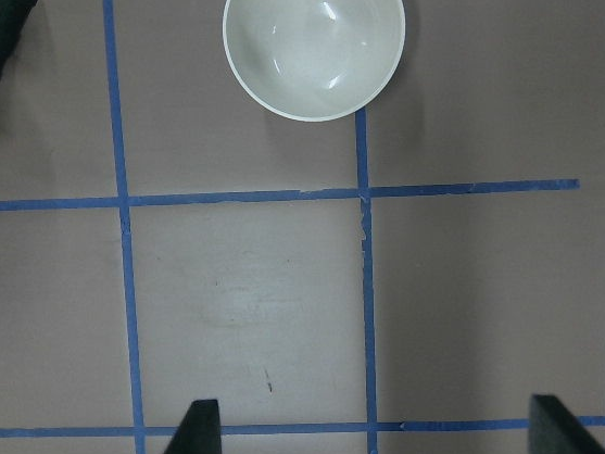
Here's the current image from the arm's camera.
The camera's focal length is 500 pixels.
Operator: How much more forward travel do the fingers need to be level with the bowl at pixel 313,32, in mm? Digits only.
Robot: 342
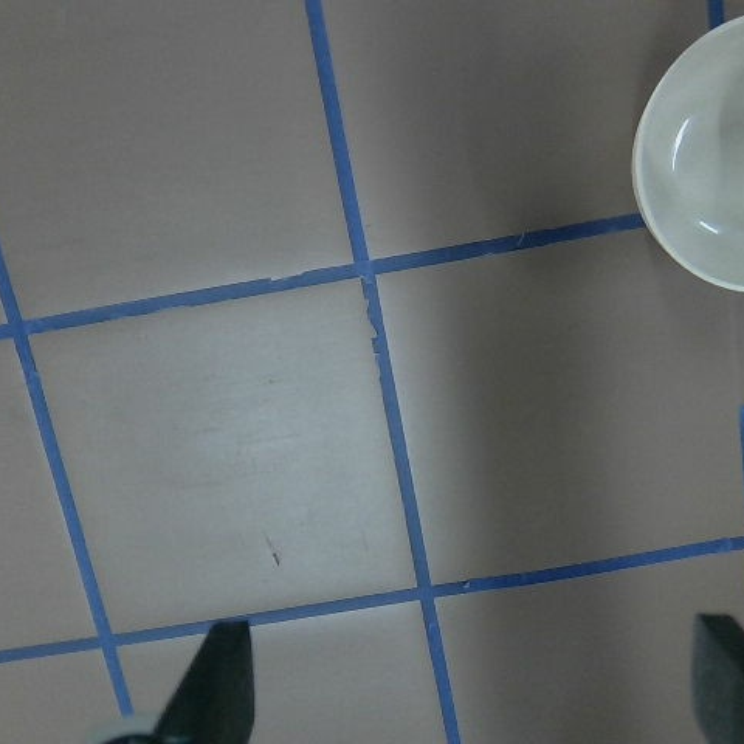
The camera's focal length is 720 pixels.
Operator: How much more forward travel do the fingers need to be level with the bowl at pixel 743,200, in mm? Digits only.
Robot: 316
